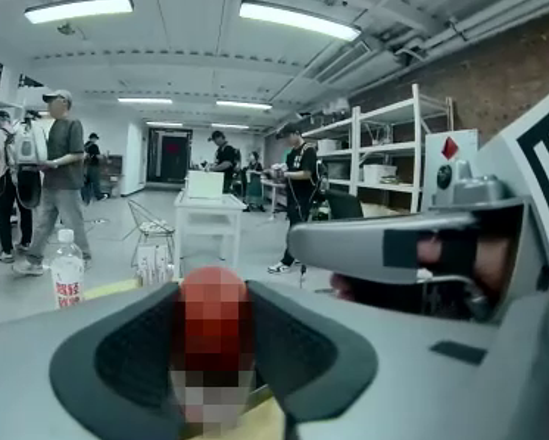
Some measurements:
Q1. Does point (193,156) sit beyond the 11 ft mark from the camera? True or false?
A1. True

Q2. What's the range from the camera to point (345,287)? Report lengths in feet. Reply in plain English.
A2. The depth is 0.5 ft.

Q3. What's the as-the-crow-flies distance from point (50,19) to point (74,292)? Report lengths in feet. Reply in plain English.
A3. Straight line: 8.6 ft.

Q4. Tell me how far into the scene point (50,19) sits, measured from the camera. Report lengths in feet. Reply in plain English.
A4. About 2.7 ft from the camera.

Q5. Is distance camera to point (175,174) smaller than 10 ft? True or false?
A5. False

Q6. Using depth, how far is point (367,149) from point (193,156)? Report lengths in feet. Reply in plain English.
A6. About 12.0 ft apart.

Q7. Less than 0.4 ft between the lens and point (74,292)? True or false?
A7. False

